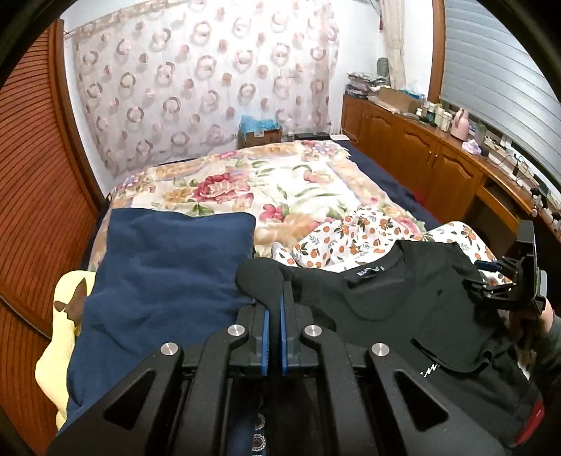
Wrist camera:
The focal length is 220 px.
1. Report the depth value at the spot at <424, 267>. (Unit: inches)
10.4 inches.
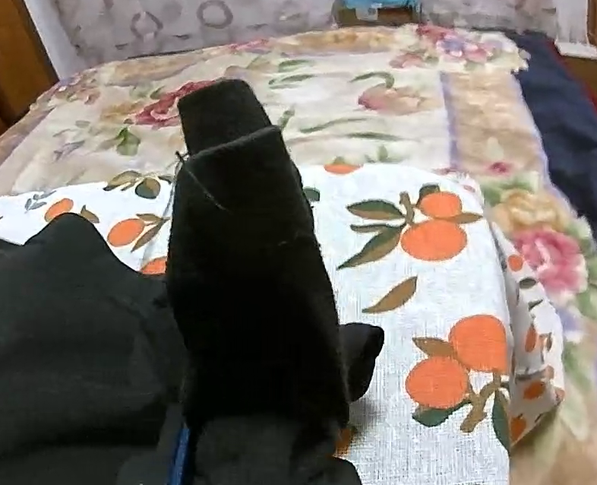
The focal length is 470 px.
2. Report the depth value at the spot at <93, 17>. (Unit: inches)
71.4 inches.
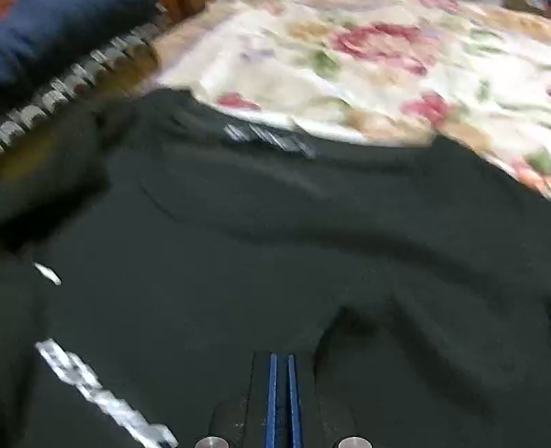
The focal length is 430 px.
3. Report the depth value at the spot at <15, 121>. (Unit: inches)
9.0 inches.
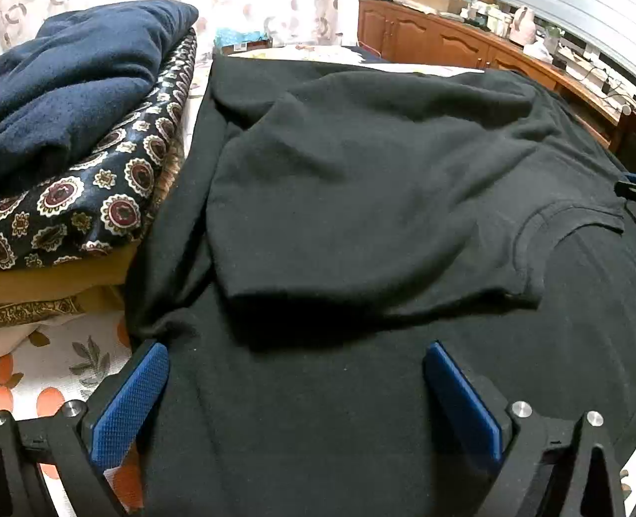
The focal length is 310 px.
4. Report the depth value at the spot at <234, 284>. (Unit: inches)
4.0 inches.
